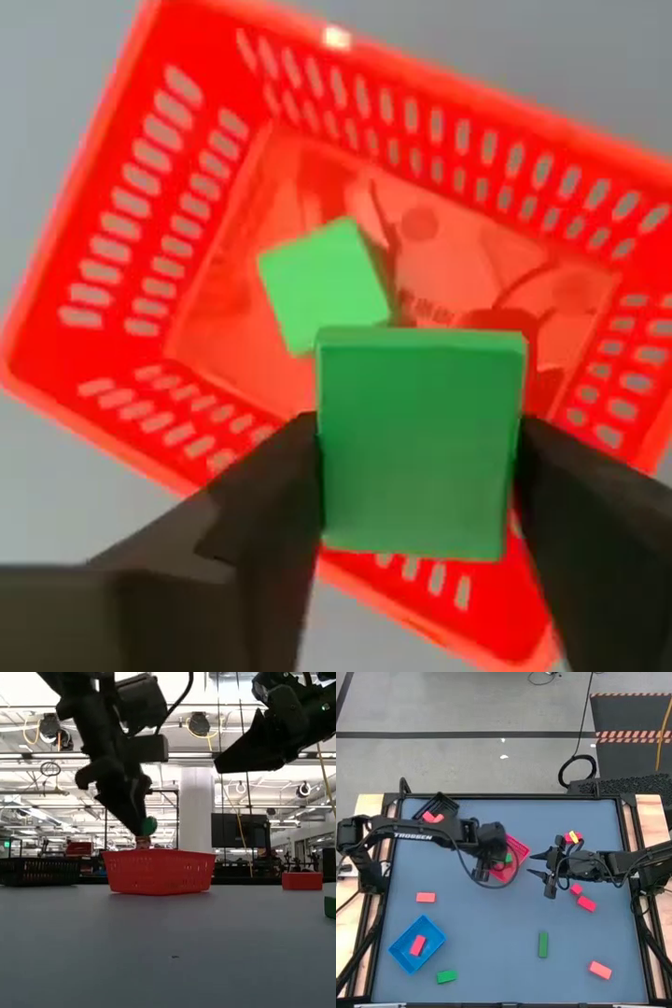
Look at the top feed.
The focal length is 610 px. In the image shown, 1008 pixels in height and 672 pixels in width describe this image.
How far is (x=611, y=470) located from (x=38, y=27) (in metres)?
0.238

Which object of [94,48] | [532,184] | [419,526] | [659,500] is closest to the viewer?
[659,500]

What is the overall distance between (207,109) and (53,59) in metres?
0.084

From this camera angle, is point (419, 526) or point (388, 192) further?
point (388, 192)

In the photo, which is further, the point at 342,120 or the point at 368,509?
the point at 342,120

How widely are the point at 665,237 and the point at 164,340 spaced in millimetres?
149

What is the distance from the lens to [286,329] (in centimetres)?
16.5

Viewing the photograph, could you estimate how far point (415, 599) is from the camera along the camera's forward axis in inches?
5.29

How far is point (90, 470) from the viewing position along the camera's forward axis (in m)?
0.212

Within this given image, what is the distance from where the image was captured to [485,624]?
132 mm

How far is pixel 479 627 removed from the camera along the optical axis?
0.131 meters

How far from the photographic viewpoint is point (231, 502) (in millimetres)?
72

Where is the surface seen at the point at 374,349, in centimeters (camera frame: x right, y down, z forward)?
(0.6, 0.2, 9.2)

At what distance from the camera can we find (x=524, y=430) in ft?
0.314

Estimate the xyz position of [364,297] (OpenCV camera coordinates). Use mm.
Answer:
(8, -10, 161)

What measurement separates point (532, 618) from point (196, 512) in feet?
0.306

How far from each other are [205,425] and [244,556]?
0.385 feet

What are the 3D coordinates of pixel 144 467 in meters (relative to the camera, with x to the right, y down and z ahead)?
(-0.046, 0.031, 0.146)

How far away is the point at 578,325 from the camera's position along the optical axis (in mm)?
174

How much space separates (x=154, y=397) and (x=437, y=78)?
0.114 metres

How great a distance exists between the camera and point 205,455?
0.530 feet

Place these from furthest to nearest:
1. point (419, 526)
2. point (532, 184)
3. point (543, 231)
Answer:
point (543, 231), point (532, 184), point (419, 526)

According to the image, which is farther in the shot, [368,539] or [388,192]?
[388,192]
